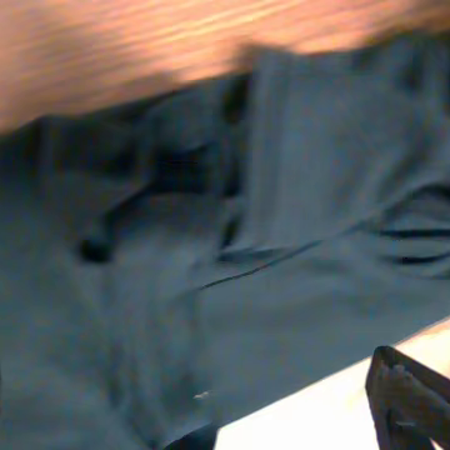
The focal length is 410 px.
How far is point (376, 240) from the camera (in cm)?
26.5
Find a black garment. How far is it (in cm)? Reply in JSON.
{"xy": [218, 233], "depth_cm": 22.7}
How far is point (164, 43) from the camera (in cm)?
27.2
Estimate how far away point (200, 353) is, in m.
0.25
